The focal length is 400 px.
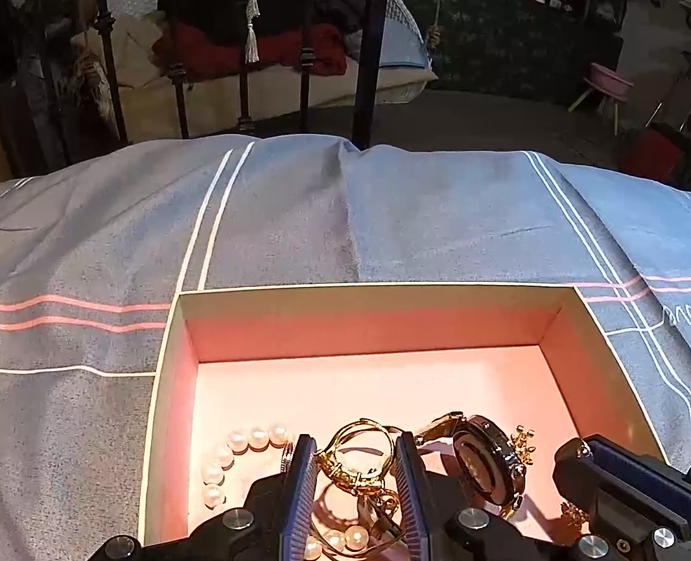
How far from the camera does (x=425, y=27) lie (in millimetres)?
1852

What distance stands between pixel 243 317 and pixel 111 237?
0.132m

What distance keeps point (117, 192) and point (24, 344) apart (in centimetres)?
14.7

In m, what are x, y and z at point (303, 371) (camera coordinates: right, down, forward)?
(-0.021, 0.045, 0.192)

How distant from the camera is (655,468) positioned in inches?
3.52

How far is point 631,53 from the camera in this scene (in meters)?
2.105

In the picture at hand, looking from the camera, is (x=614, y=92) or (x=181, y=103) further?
(x=614, y=92)

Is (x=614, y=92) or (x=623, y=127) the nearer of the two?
(x=614, y=92)

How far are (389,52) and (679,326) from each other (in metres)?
1.251

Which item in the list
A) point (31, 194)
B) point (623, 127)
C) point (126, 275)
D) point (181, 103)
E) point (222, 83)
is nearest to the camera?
point (126, 275)

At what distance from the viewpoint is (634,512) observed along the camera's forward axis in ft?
0.262

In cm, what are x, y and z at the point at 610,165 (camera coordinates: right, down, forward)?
(142.4, -69.2, 177.6)

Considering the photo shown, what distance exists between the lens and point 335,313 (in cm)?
18.1

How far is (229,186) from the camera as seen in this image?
29.3cm

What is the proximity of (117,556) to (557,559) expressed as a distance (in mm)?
91

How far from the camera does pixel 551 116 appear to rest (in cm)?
218.6

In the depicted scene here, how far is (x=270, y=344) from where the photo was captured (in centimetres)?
18.9

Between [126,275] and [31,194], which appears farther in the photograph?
[31,194]

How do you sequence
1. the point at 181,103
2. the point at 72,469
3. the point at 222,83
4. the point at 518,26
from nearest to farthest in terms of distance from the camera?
the point at 72,469 < the point at 181,103 < the point at 222,83 < the point at 518,26

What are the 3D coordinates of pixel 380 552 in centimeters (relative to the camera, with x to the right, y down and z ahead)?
(1.3, 10.6, 13.0)

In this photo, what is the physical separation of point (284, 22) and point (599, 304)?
129.3 centimetres

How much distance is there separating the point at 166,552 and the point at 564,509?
0.171 metres

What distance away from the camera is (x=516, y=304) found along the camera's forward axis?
19.1 cm
